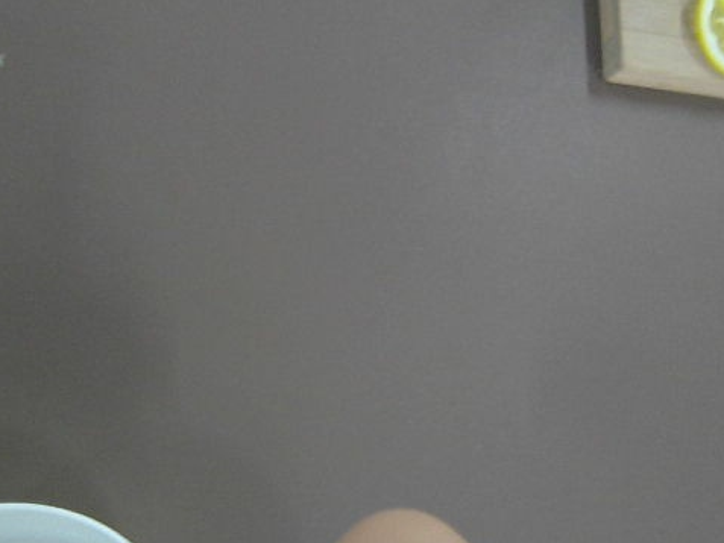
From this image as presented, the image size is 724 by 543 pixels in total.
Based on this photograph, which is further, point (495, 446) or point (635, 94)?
point (635, 94)

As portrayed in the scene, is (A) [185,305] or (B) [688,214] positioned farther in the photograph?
(B) [688,214]

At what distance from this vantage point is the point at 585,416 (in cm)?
32.7

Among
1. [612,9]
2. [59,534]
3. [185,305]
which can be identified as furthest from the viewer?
[612,9]

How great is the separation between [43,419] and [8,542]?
0.152 ft

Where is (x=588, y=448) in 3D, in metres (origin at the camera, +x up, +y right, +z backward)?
(-0.081, 0.104, -0.324)

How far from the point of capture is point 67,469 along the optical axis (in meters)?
0.266

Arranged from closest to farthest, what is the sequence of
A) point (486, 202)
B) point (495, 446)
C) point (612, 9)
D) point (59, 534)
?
point (59, 534) < point (495, 446) < point (486, 202) < point (612, 9)

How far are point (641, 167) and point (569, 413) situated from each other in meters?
0.132

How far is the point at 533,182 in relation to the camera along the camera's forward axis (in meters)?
0.345

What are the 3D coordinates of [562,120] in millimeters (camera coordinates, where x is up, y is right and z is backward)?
(75, 100, -356)

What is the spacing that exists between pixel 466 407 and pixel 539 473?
45 mm

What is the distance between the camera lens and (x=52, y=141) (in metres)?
0.291

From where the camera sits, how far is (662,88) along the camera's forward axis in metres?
0.372

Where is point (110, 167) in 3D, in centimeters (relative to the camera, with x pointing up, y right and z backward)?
(4.3, -10.5, -29.5)

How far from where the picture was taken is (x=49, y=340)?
275 millimetres

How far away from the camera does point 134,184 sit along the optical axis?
296mm

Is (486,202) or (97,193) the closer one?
(97,193)

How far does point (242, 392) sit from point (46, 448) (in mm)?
77

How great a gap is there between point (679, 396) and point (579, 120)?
0.474 feet

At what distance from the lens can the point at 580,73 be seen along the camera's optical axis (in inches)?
14.34

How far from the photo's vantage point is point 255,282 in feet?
0.986

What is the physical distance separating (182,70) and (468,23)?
0.142m
